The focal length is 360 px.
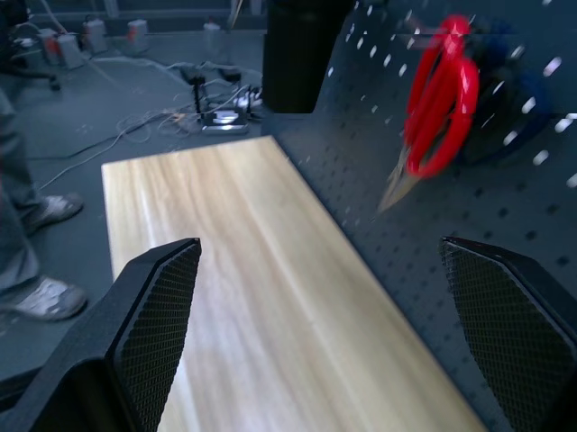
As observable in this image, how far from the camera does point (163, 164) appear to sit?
1.942ft

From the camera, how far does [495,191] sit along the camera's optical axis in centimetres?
24.7

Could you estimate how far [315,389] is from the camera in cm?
33.5

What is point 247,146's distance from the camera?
64.4cm

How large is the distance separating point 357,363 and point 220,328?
5.69 inches

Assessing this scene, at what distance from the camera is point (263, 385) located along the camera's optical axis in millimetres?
335

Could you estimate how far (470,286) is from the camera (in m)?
0.09

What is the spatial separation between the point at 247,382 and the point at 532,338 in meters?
0.31

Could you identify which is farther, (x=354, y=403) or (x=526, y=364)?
(x=354, y=403)

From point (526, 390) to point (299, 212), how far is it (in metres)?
0.45

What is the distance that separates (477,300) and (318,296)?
33.5cm

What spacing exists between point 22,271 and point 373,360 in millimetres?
1086

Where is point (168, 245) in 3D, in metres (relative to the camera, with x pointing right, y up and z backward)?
(-0.030, -0.008, -0.092)

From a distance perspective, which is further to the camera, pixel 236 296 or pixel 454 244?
pixel 236 296

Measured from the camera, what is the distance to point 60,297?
3.610 ft

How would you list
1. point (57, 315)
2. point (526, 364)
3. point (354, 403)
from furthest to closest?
1. point (57, 315)
2. point (354, 403)
3. point (526, 364)

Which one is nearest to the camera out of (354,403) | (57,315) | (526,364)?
(526,364)

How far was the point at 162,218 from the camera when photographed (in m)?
0.49

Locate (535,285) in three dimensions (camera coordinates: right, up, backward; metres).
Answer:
(0.049, -0.014, -0.068)

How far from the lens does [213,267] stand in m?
0.43

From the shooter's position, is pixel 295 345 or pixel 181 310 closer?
pixel 181 310

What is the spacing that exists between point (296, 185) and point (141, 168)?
0.833 feet

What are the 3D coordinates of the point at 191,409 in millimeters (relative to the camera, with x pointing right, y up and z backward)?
(-83, -174, -316)
